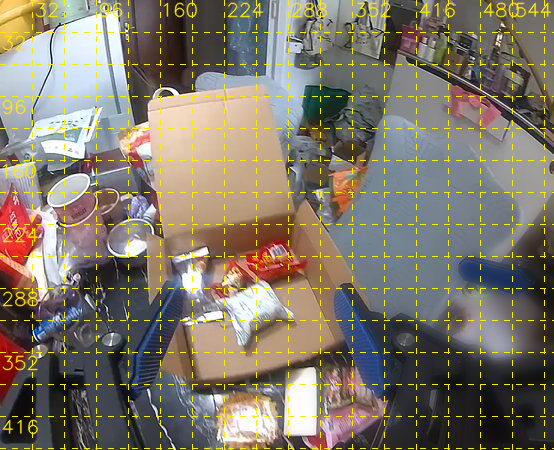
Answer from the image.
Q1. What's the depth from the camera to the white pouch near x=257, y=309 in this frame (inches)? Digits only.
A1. 15.1

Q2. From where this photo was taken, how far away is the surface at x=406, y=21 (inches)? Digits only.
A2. 104.6

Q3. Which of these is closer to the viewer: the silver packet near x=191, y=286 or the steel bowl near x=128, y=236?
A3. silver packet

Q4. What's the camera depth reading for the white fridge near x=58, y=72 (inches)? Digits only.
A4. 21.2

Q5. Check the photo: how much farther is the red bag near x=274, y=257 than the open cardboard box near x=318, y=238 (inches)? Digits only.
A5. 2.9

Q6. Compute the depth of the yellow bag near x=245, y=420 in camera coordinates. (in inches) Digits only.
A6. 11.1

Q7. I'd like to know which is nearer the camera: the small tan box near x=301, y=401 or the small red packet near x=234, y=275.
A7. small tan box

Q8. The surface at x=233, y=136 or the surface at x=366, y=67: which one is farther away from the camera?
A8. surface at x=366, y=67

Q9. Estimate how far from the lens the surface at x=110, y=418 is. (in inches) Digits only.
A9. 1.7

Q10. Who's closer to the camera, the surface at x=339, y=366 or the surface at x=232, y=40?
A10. surface at x=339, y=366

